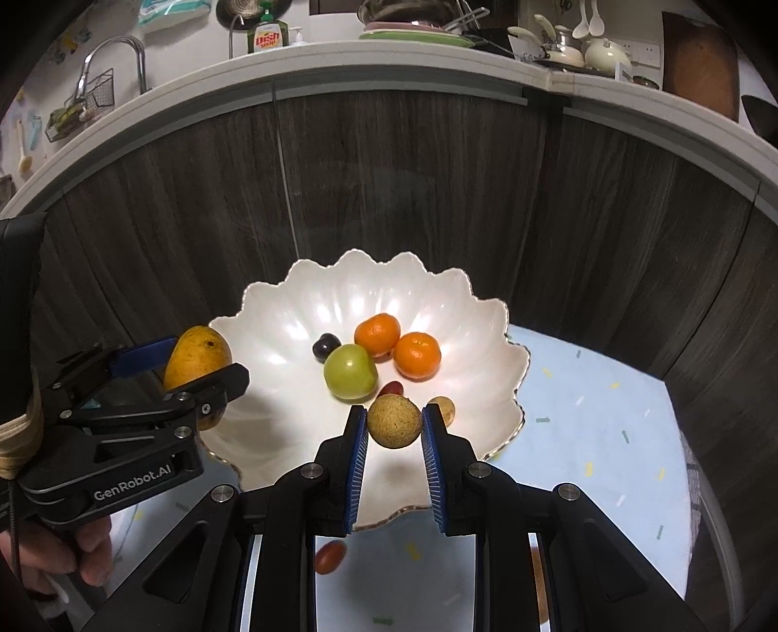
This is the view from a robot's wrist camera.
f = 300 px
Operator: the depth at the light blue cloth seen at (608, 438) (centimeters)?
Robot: 22.9
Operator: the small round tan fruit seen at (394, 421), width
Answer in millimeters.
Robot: 20
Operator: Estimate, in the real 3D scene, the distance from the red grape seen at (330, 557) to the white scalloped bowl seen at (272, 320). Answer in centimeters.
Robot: 23.6
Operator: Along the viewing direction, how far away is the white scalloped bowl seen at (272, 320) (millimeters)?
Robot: 302
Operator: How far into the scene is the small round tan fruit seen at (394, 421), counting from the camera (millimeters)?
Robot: 108
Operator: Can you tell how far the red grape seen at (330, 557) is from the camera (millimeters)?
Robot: 166
